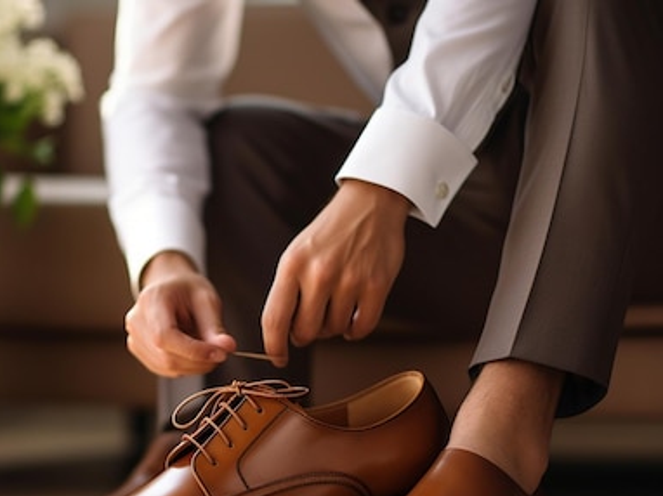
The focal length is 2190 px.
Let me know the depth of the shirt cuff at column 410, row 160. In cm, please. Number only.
139

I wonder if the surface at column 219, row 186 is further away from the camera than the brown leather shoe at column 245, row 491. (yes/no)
yes

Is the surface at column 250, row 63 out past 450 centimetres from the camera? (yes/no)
no

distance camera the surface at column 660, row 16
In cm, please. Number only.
143

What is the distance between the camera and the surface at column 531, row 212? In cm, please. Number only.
140

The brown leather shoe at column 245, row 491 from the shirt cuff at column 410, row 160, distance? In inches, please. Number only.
9

